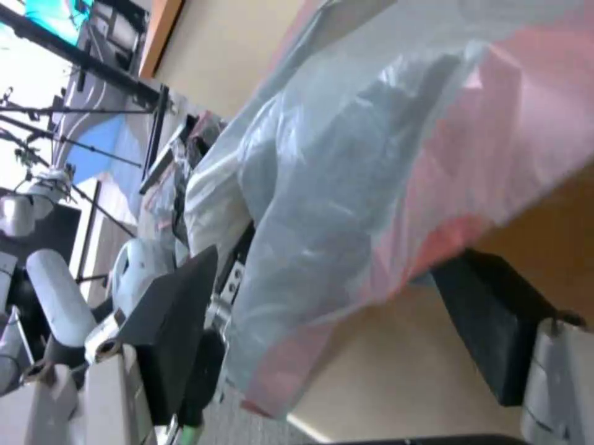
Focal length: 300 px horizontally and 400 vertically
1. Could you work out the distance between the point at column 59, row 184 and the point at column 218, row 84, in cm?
120.8 centimetres
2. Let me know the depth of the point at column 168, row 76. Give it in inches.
It's about 17.1 inches away.
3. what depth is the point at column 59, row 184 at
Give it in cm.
It's about 126.9 centimetres away.
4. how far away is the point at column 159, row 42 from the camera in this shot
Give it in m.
I'd estimate 0.385 metres.
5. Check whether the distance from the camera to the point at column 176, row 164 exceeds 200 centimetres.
no
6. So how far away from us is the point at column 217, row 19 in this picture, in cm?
About 37.1 centimetres from the camera.
